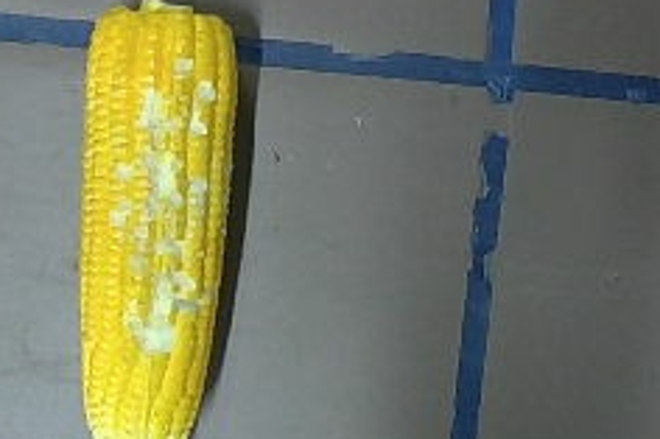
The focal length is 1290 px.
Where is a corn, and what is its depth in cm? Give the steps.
Location: (158, 60)
Endpoints: (82, 257), (222, 263)
Span in pixels = √((222 − 82)² + (263 − 257)²) = 140 px
True span ≈ 4.8 cm
Depth = focal length × true span ÷ span in pixels = 1290 × 4.8 ÷ 140 = 44.2 cm
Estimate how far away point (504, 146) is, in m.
0.487
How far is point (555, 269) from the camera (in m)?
0.494
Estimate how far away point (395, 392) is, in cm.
49.5
